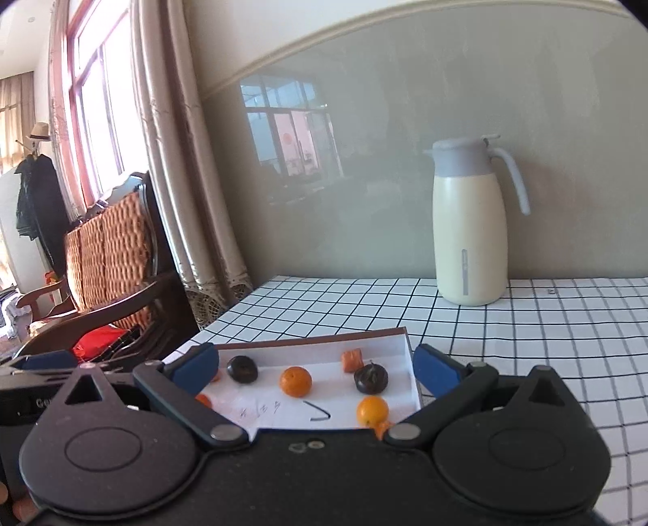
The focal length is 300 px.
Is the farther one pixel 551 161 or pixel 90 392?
pixel 551 161

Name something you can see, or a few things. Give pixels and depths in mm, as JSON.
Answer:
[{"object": "tray", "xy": [308, 343], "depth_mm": 417}, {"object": "small orange", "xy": [371, 411], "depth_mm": 290}, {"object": "grey lid", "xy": [461, 158], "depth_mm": 388}]

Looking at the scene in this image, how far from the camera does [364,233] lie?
0.646m

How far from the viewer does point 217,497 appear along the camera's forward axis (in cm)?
3.8

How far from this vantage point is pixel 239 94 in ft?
2.132

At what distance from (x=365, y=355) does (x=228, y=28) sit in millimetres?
849

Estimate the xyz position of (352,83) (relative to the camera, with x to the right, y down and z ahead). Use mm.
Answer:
(70, -384, 517)

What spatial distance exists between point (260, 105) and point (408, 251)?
489 millimetres

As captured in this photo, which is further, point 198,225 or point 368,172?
point 198,225

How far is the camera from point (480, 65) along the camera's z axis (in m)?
0.381

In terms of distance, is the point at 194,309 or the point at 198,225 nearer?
the point at 198,225

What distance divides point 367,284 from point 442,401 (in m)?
0.576

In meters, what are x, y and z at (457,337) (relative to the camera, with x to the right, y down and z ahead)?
(0.209, 0.095, 0.409)

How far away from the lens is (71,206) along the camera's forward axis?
1.492 metres

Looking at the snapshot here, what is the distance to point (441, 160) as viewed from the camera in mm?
415

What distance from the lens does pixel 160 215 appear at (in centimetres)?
74.7

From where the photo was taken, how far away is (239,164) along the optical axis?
0.739 metres

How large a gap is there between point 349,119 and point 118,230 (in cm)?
91.7
